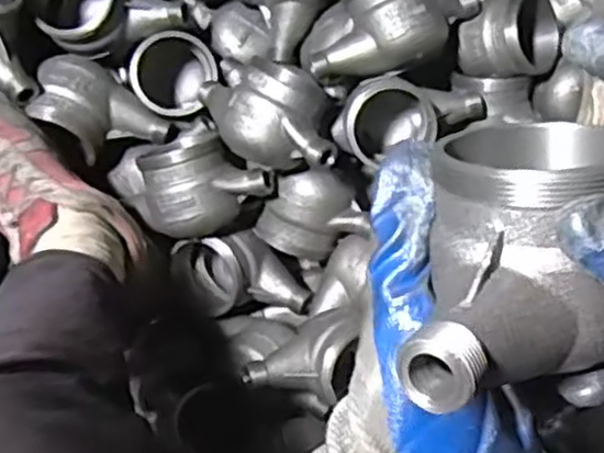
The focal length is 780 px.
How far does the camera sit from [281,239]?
72.1cm

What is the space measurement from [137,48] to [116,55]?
0.066 feet

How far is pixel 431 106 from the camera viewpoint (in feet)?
2.260

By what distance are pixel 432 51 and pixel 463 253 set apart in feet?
1.519

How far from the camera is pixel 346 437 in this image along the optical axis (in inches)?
11.67

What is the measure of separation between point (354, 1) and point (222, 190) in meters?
0.205

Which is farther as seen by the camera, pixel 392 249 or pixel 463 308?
pixel 392 249

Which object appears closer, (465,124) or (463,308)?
(463,308)

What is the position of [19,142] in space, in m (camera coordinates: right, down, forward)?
(-0.226, -0.068, 0.651)

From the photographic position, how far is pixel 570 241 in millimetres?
234

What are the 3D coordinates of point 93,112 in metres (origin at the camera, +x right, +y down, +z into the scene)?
(-0.182, -0.101, 0.707)

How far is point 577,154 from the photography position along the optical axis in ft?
0.945

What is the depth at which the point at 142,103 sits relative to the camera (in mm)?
733

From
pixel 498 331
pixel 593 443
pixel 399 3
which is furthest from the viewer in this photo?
pixel 399 3

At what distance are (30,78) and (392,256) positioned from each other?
1.608ft

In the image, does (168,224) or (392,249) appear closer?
(392,249)

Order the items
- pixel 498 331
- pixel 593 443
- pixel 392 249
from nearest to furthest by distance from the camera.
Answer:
pixel 498 331, pixel 392 249, pixel 593 443

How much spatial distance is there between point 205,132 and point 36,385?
417 mm

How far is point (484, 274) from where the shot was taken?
0.248 metres

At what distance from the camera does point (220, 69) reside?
75.1cm

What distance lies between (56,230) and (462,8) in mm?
399

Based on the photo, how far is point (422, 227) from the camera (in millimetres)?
289

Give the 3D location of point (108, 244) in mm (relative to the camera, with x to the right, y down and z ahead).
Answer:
(-151, 14, 630)
